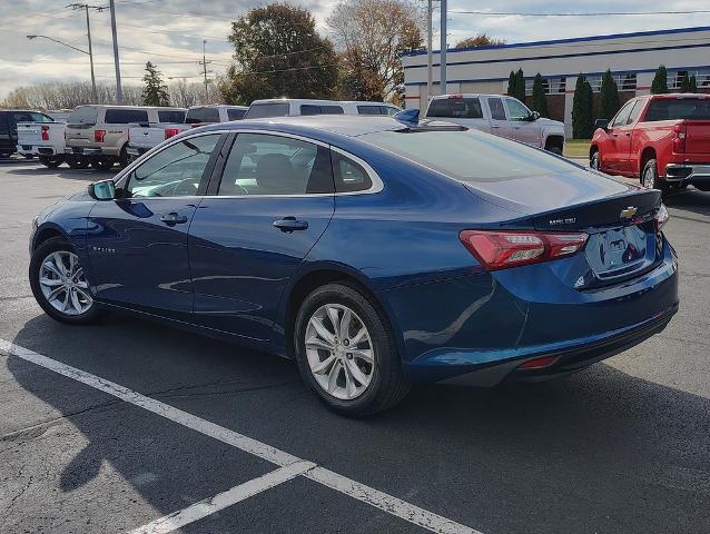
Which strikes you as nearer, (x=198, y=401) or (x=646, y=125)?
(x=198, y=401)

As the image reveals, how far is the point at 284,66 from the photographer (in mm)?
60469

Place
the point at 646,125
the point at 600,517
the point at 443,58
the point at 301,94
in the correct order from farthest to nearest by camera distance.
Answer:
the point at 301,94 → the point at 443,58 → the point at 646,125 → the point at 600,517

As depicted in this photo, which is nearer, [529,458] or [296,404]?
[529,458]

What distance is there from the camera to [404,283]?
364cm

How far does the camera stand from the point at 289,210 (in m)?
4.21

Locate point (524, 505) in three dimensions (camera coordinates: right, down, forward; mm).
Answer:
(725, 1020, 3123)

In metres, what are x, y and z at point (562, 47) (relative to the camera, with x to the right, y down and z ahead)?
(13.16, -13.93, 46.34)

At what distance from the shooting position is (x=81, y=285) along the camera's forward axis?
5836 mm

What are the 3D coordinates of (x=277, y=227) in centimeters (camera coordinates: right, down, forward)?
(-44, -23, 420)

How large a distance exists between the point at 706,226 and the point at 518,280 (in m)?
8.09

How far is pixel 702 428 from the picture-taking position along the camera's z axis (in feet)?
12.6

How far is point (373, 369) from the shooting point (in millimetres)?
3887

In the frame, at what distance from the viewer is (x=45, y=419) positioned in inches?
161

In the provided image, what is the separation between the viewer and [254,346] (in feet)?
14.8

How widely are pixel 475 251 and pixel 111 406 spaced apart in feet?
7.61

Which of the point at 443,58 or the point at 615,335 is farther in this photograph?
the point at 443,58

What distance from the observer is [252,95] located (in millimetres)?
60156

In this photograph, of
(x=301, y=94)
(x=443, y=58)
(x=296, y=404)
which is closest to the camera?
(x=296, y=404)

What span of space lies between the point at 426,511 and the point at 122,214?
323cm

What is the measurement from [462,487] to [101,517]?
1.57 metres

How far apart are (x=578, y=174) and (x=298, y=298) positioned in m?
1.84

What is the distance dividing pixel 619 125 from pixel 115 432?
12.9m
